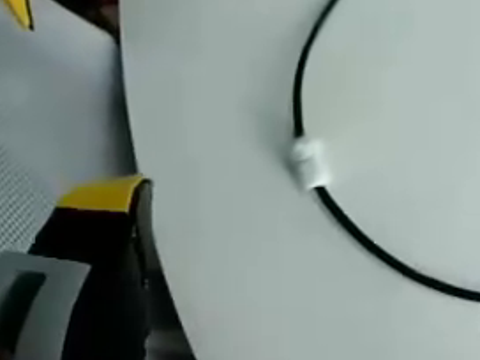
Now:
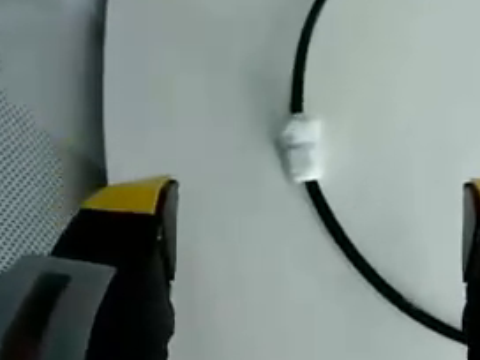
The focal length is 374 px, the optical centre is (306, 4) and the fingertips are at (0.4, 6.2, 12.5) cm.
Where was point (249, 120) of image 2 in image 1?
[258, 147]
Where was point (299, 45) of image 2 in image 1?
[294, 81]
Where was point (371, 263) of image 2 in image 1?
[382, 247]
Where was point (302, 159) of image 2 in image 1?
[310, 170]
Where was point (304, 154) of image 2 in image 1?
[311, 166]
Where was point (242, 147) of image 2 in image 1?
[254, 168]
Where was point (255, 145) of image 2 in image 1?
[265, 165]
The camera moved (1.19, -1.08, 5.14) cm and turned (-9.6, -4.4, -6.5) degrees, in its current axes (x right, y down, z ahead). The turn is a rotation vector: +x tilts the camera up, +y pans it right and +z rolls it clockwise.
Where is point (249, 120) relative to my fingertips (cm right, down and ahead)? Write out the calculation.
In image 1: (258, 147)
Lens distortion: too large to triangulate
Estimated depth ≈ 19.2 cm
Right of the camera ≈ -3.0 cm
Down from the camera ≈ 6.2 cm
Offset = (right, down, depth) − fingertips = (-3.0, 6.2, 19.2) − (0.4, 6.2, 12.5) = (-3.4, 0.0, 6.7) cm
Would the fingertips close on that exact spot? no
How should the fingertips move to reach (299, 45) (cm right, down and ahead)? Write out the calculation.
In image 1: (294, 81)
Lens distortion: too large to triangulate
Estimated depth ≈ 20.6 cm
Right of the camera = (x − centre x) × depth ÷ focal length = (299 − 306) × 20.6 ÷ 374 = -0.4 cm
Down from the camera = (y − centre y) × depth ÷ focal length = (45 − 4) × 20.6 ÷ 374 = 2.3 cm
Offset = (right, down, depth) − fingertips = (-0.4, 2.3, 20.6) − (0.4, 6.2, 12.5) = (-0.8, -3.9, 8.1) cm
Would the fingertips close on that exact spot? no
